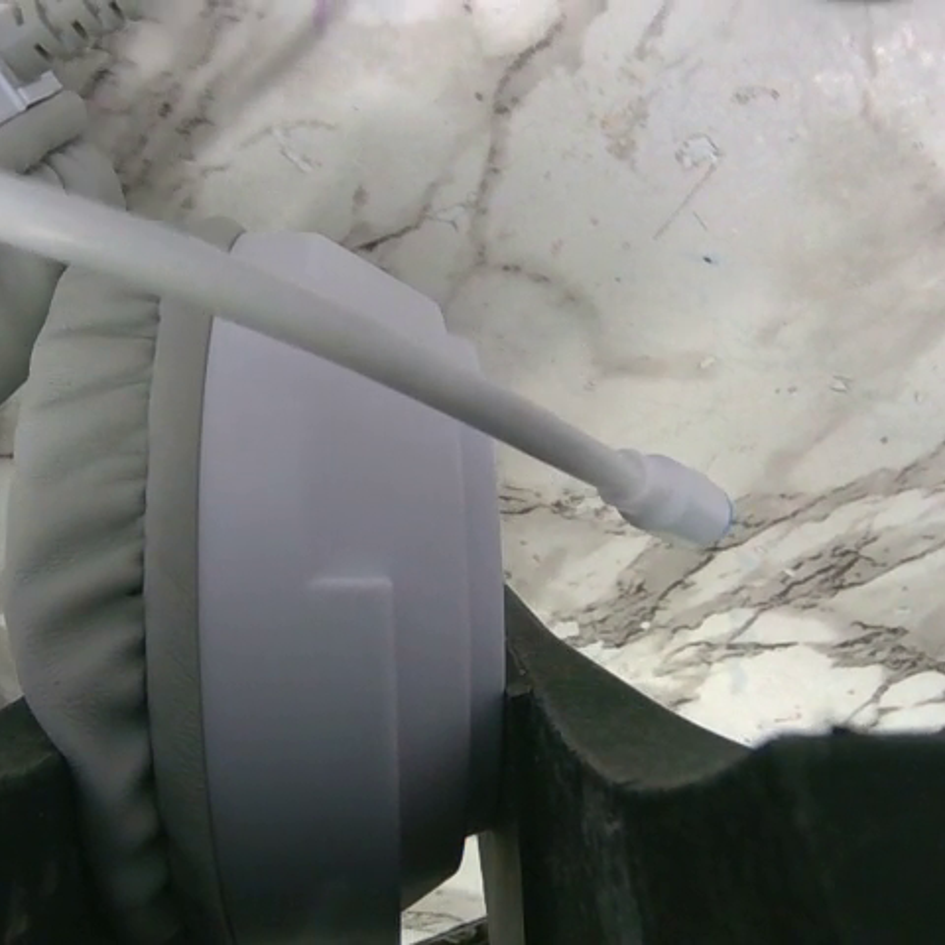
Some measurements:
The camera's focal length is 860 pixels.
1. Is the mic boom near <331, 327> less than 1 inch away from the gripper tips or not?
nope
